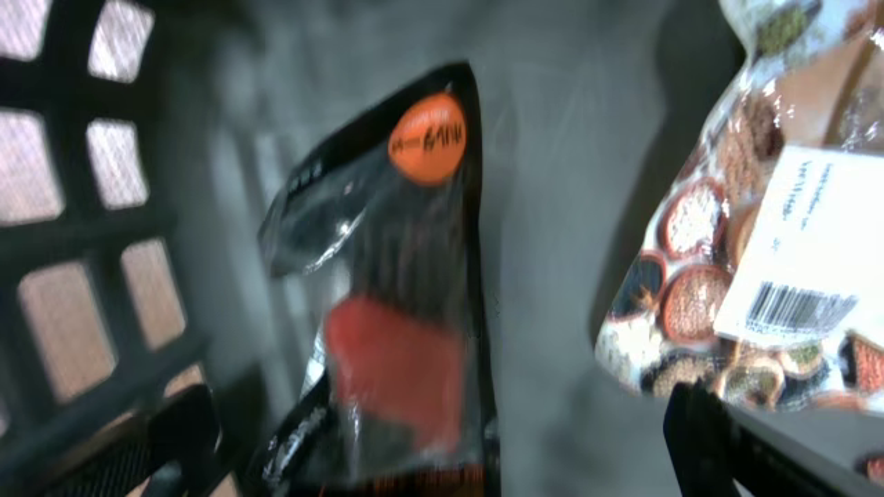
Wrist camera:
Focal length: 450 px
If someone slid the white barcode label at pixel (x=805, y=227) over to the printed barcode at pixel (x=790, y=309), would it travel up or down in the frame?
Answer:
down
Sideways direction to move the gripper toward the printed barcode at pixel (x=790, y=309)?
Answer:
right
